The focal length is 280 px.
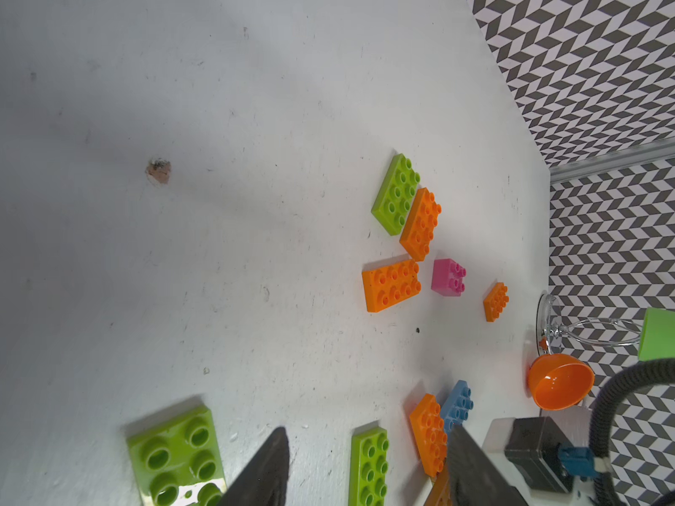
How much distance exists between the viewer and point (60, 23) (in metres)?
0.126

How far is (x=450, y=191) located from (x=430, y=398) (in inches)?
8.76

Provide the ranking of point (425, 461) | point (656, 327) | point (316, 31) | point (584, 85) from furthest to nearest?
point (584, 85) → point (656, 327) → point (425, 461) → point (316, 31)

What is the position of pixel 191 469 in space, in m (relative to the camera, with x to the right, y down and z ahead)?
(-0.068, 0.094, 0.130)

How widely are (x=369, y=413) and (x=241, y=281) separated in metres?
0.147

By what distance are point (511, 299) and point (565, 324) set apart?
1.176 feet

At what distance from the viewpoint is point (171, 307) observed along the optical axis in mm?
140

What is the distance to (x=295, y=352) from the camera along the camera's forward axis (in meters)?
0.183

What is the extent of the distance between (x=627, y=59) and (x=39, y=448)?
2.530ft

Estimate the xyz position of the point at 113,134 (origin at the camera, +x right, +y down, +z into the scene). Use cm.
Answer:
(-9.6, -4.7, 13.2)

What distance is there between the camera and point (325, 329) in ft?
0.658

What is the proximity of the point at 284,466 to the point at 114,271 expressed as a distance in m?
0.105

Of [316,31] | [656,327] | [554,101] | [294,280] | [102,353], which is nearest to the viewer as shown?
[102,353]

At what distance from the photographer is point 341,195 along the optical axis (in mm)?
220

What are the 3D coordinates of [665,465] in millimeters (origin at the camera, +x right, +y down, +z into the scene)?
(657, 396, 493)

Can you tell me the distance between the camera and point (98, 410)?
0.120m

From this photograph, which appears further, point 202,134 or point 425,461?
point 425,461

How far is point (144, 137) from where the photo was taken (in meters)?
0.140

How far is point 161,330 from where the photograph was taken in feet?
0.449

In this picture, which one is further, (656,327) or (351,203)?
(656,327)

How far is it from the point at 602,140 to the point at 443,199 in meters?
0.590

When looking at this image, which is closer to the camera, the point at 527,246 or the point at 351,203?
the point at 351,203

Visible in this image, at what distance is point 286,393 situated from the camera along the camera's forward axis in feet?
0.578
